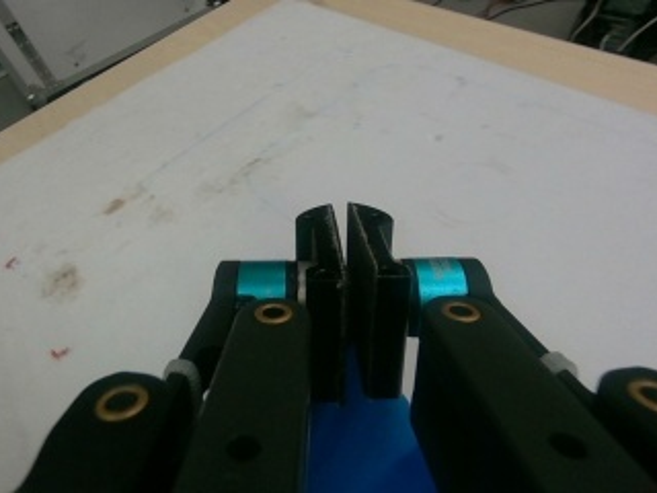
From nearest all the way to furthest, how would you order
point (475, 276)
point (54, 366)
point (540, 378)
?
1. point (540, 378)
2. point (475, 276)
3. point (54, 366)

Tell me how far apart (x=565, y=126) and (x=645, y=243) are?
97 millimetres

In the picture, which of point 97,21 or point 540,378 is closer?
point 540,378

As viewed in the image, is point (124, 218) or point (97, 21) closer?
point (124, 218)

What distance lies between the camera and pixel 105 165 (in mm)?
345

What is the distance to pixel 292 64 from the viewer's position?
39.5cm

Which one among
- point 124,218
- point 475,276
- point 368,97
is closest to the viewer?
point 475,276

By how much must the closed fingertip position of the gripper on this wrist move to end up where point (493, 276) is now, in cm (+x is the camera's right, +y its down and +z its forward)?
(8.4, 0.9, 12.3)

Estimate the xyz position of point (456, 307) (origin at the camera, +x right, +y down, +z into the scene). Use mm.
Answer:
(21, 10, 76)

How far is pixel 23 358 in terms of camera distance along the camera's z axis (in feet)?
0.80

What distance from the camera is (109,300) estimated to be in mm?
260

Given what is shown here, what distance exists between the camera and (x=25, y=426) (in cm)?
21.8

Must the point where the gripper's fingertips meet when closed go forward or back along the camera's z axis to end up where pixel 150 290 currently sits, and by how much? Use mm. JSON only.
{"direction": "forward", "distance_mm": 148}

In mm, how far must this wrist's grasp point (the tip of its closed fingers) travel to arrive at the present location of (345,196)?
177

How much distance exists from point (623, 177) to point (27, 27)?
1.74 metres

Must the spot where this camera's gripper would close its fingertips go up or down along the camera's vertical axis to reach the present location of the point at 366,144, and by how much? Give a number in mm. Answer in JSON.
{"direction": "up", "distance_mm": 77}

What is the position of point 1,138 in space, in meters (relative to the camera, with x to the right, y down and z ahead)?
(-0.311, -0.103, 0.399)

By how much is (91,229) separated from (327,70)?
0.750ft

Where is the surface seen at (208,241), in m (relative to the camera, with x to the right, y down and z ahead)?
(-0.076, -0.003, 0.278)

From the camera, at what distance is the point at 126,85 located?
421 mm

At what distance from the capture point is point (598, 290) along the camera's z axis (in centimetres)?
22.3

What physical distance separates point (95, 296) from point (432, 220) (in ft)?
0.68

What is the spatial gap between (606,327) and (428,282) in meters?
0.17

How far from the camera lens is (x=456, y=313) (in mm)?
76

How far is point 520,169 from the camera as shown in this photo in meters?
0.28

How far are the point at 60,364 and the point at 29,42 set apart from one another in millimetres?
1624
